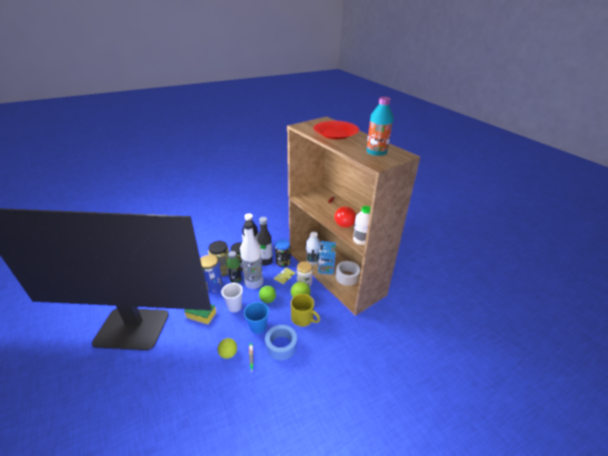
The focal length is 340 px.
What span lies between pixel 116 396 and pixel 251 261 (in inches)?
23.26

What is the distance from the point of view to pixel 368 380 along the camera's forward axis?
3.487 feet

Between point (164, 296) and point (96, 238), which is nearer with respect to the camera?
point (96, 238)

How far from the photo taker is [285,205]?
1875 millimetres

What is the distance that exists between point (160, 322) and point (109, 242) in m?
0.40

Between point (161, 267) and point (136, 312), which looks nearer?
point (161, 267)

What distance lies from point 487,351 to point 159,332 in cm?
114.4

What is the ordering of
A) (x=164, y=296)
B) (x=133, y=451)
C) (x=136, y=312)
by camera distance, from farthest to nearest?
(x=136, y=312) > (x=164, y=296) > (x=133, y=451)

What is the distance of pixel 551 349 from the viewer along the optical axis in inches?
45.81

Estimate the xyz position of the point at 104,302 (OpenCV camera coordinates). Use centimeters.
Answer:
(-66.4, 24.9, 111.9)

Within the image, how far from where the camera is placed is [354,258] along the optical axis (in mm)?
1447

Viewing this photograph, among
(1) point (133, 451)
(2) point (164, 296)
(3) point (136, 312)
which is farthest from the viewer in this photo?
(3) point (136, 312)

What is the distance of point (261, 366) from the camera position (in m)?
1.10

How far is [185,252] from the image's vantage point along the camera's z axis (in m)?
0.97

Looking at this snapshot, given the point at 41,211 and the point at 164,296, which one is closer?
the point at 41,211

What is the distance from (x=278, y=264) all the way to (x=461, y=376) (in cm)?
79.2

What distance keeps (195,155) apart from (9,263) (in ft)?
4.92

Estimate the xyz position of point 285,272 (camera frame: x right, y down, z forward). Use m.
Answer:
(-0.080, 0.191, 1.448)

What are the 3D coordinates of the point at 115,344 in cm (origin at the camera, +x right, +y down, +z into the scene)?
(-64.2, 39.6, 114.2)

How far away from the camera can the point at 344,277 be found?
4.463 ft

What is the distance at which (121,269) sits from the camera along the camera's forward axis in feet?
3.35

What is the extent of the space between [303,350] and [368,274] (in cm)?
34.1

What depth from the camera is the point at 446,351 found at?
114.9cm
